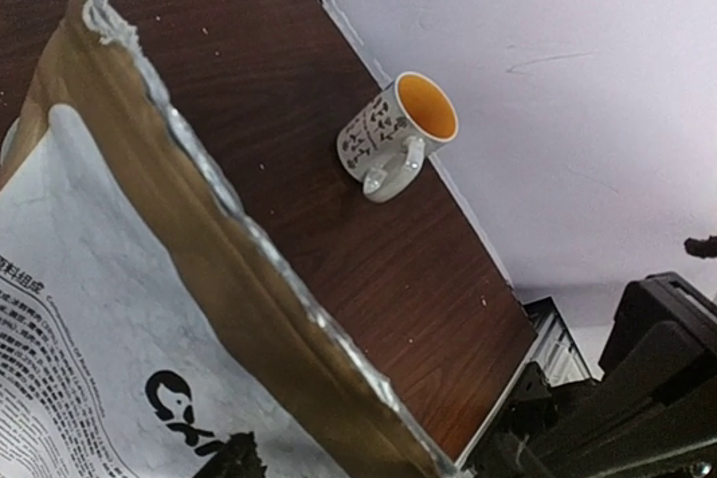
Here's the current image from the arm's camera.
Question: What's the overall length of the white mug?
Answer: 143 millimeters

